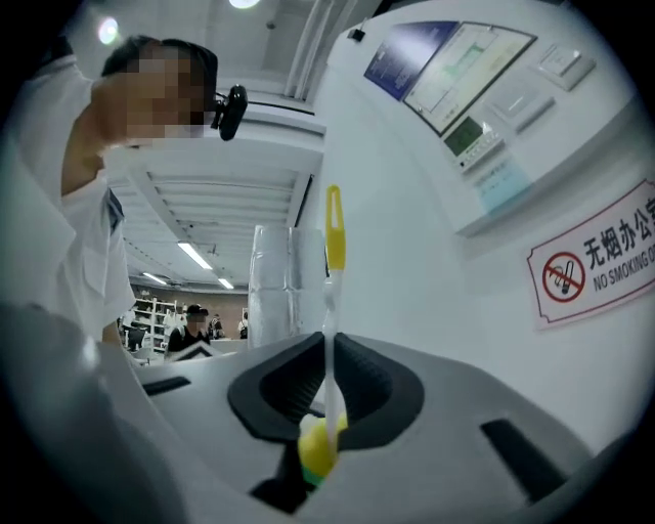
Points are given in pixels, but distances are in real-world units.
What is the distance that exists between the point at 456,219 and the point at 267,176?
179.5 centimetres

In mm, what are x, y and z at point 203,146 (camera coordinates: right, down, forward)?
(-971, -849, 832)

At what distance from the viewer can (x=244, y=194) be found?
67.39 inches

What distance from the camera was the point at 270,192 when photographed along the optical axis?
1752 mm

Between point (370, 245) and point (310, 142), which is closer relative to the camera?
point (370, 245)

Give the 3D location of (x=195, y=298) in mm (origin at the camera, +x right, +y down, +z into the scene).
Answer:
(-5165, 1602, 4771)

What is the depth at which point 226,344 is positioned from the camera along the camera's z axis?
2.625ft

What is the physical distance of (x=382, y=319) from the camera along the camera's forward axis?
16.21 inches

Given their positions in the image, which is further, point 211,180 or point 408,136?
point 211,180

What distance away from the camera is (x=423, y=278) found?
307 mm

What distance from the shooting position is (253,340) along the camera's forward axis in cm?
53.8

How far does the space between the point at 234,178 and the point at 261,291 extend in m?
1.529

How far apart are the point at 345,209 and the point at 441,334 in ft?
1.956

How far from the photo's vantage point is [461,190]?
0.635ft

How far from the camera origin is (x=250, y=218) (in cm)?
216.1

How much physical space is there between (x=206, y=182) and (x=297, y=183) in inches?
42.92

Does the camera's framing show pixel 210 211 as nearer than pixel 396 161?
No
